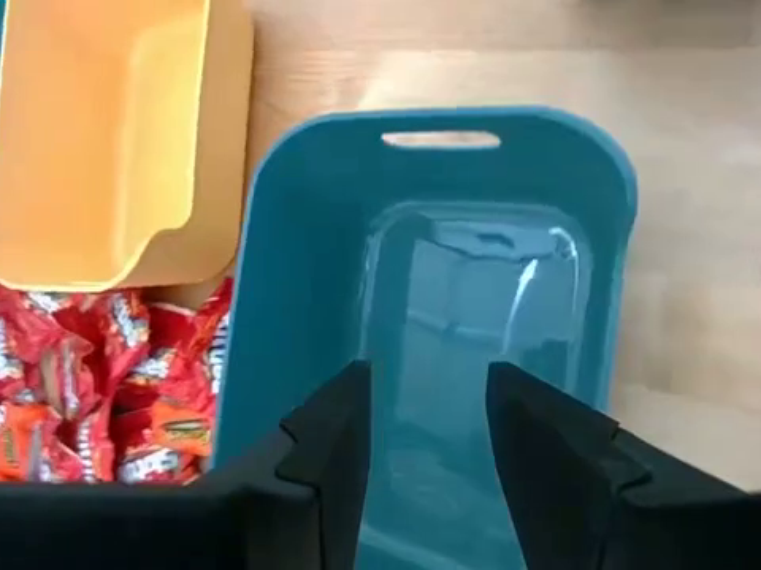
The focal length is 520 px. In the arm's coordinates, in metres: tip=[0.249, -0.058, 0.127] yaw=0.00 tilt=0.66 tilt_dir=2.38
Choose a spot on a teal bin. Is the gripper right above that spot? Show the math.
Teal bin: pixel (432, 258)
Where the gripper would land: (555, 351)
Gap right in the image: about -0.058 m
Gap up in the image: about 0.045 m
Image right, in the arm's axes = (cos(yaw), sin(yaw)) = (cos(0.00), sin(0.00)) = (1.000, 0.000)
Image up, in the arm's axes = (-sin(yaw), cos(yaw)) = (0.000, 1.000)
Move = gap right * image right + gap up * image up = -0.058 * (1.000, 0.000) + 0.045 * (0.000, 1.000) = (-0.058, 0.045) m
Target = tip + move = (0.249, -0.058) + (-0.058, 0.045) = (0.191, -0.013) m
Distance to move = sqrt((-0.058)^2 + 0.045^2) = 0.073 m
Lined up (within 0.02 m)? 0.073 >= 0.02, so no
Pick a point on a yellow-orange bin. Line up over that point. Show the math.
Yellow-orange bin: pixel (114, 197)
Where the gripper would land: (555, 351)
Gap right in the image: about -0.296 m
Gap up in the image: about 0.102 m
Image right, in the arm's axes = (cos(yaw), sin(yaw)) = (cos(0.00), sin(0.00)) = (1.000, 0.000)
Image up, in the arm's axes = (-sin(yaw), cos(yaw)) = (0.000, 1.000)
Move = gap right * image right + gap up * image up = -0.296 * (1.000, 0.000) + 0.102 * (0.000, 1.000) = (-0.296, 0.102) m
Target = tip + move = (0.249, -0.058) + (-0.296, 0.102) = (-0.047, 0.044) m
Distance to move = sqrt((-0.296)^2 + 0.102^2) = 0.313 m
Lined up before moving (within 0.02 m)? 0.313 >= 0.02, so no
